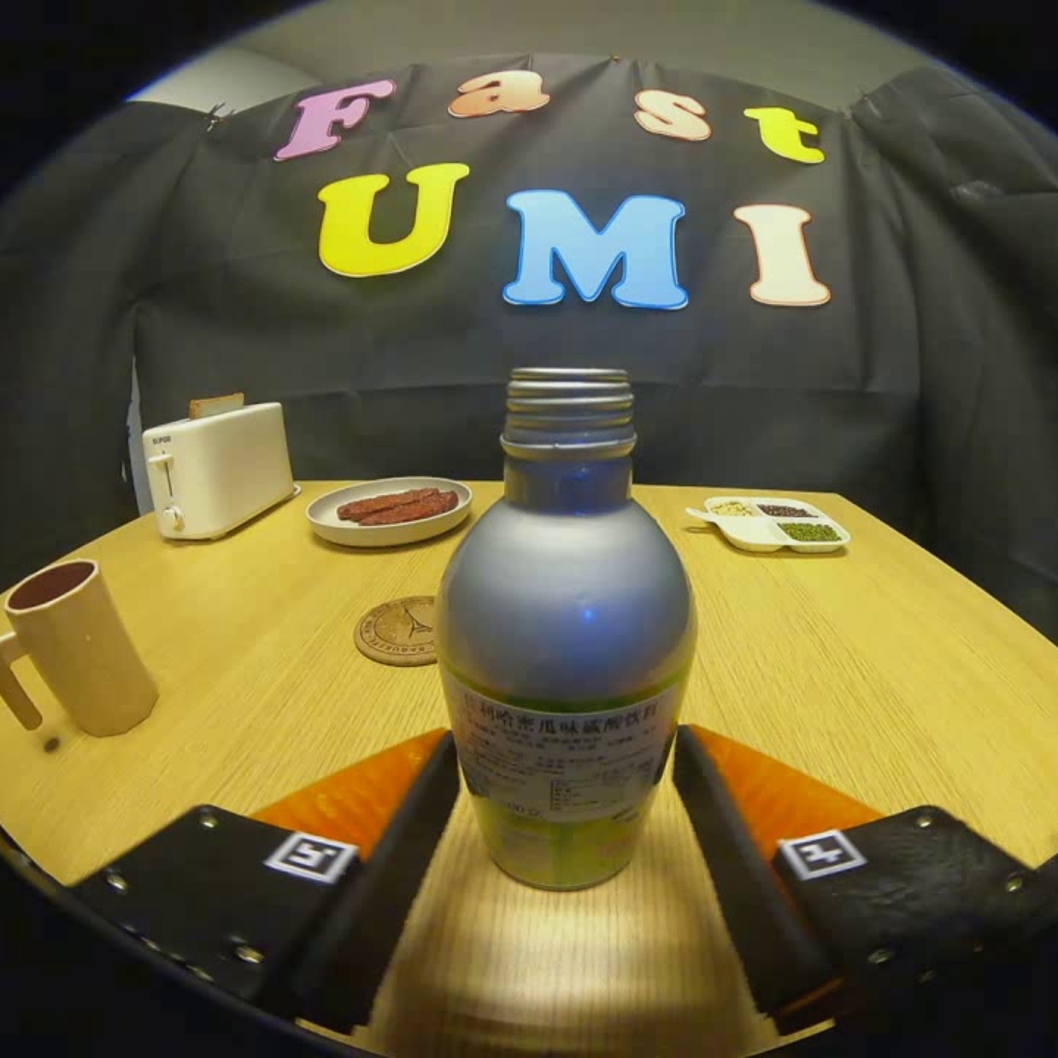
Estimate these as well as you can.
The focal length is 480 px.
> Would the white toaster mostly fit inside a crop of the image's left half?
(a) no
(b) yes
(b)
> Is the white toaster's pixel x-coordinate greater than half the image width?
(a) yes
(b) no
(b)
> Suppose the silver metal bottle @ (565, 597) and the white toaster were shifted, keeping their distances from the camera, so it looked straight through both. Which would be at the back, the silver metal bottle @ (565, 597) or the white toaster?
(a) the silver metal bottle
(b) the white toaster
(b)
